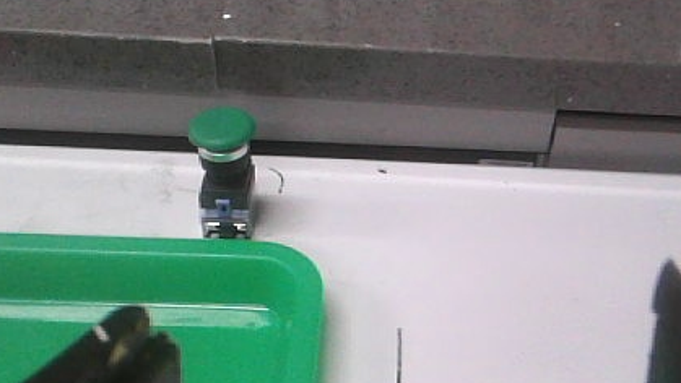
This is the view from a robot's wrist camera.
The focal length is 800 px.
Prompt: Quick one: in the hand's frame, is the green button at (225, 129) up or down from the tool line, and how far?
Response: 8.4 cm down

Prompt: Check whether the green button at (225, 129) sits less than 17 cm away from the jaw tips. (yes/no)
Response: No

